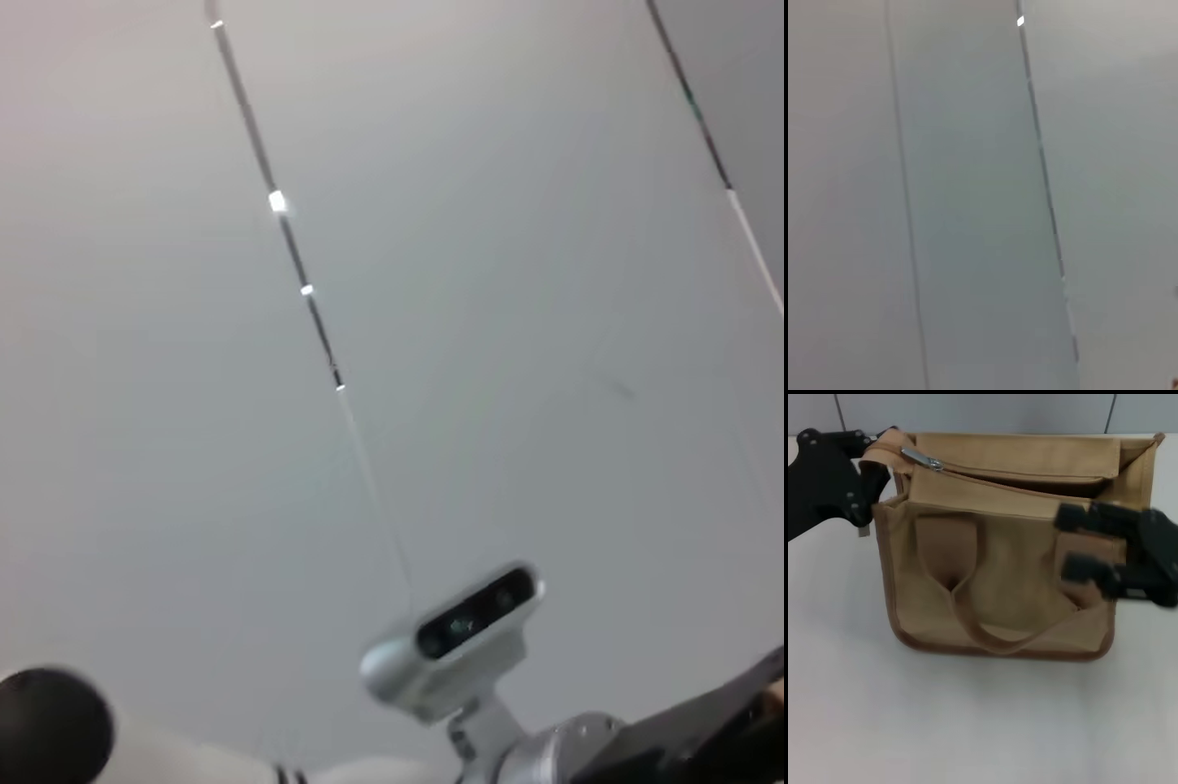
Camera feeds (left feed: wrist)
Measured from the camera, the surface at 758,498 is 892 mm away.
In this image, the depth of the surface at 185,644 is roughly 841 mm.
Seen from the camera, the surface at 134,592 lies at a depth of 847 mm.
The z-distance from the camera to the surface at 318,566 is 861 mm.
